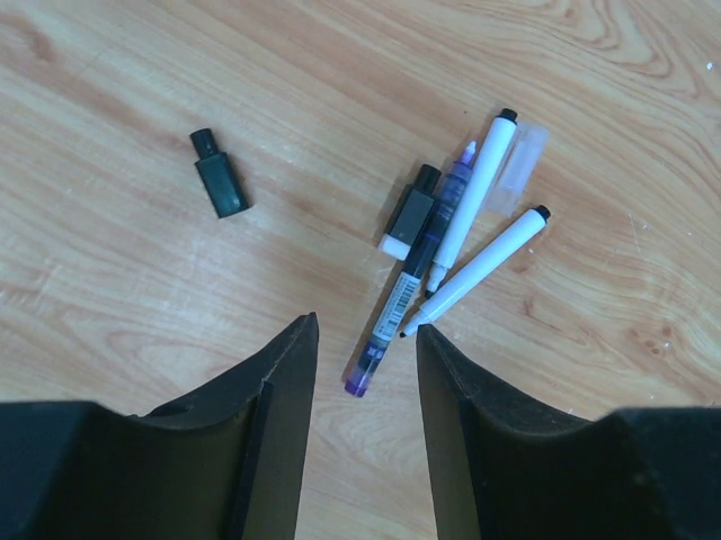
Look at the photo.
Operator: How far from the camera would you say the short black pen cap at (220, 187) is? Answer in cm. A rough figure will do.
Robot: 17 centimetres
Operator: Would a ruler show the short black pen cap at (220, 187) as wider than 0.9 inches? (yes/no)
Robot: no
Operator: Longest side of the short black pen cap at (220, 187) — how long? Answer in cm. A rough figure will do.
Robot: 3 centimetres
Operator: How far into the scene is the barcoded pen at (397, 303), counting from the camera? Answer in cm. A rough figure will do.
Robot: 19 centimetres
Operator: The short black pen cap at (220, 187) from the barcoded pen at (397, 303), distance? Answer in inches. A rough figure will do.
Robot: 3 inches
